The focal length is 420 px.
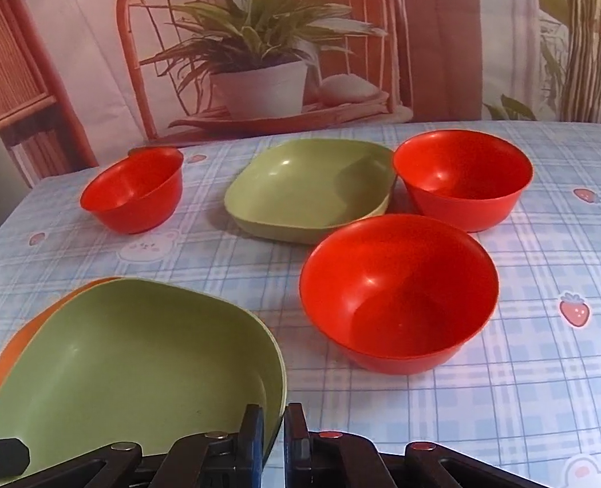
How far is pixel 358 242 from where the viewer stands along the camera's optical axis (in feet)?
0.951

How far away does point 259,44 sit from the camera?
0.571m

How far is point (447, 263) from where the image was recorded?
0.276 meters

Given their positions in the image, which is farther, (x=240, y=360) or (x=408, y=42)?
(x=408, y=42)

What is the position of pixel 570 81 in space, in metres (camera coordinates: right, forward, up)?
(0.423, 0.543, 0.274)

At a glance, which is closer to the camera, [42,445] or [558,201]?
[42,445]

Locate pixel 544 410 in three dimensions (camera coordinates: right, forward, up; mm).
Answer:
(147, 210, -91)

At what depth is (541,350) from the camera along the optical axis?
24.1 cm

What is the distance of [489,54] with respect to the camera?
0.550 meters

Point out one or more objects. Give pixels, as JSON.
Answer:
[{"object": "orange plate", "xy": [12, 350]}]

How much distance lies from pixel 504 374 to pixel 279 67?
51.6 cm

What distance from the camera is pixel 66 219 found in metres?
0.488

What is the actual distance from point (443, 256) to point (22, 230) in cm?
52.6

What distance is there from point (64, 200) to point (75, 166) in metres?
0.207

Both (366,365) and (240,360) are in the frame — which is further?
(366,365)

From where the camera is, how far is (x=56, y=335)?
0.184 metres

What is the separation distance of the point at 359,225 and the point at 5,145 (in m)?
0.749

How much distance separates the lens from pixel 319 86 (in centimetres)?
61.3
